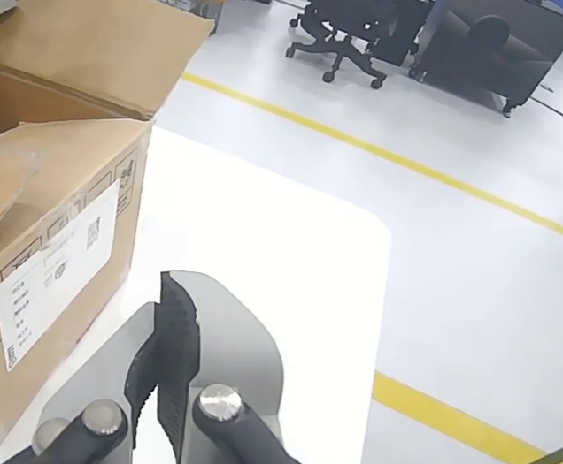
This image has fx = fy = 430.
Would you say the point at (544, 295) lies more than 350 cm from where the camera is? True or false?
False
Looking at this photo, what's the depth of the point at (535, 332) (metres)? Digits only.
1.729
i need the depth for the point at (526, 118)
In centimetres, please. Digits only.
370.9
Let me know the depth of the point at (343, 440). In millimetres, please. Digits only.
355
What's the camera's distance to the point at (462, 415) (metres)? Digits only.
1.300
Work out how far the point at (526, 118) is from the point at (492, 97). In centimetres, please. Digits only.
30.3
